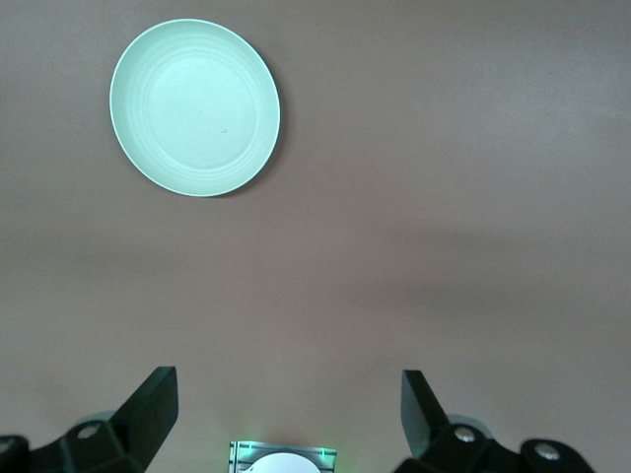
> Give the depth of the spot at pixel 452,189 relative to the camera.
A: 36.5 centimeters B: 55.4 centimeters
B
> What's the depth of the spot at pixel 453,34 in this frame?
A: 50.3 centimeters B: 102.5 centimeters
A
> Does the spot at pixel 316,26 sit beyond the 73 centimeters mark from the camera?
A: Yes B: No
B
> What's the distance to the spot at pixel 119,134 from the camera position?
A: 15.4 centimeters B: 28.2 centimeters C: 8.4 centimeters D: 51.6 centimeters
D
> What depth would a depth sensor at the camera report for the spot at pixel 73,267?
A: 58.7 centimeters B: 105.1 centimeters
A
> How far from the camera would you say the spot at pixel 352,141 is?
A: 25.9 centimeters B: 53.8 centimeters C: 12.5 centimeters
B
> Distance from the spot at pixel 452,189 to the spot at pixel 352,141?
A: 16.1 centimeters B: 24.0 centimeters
A
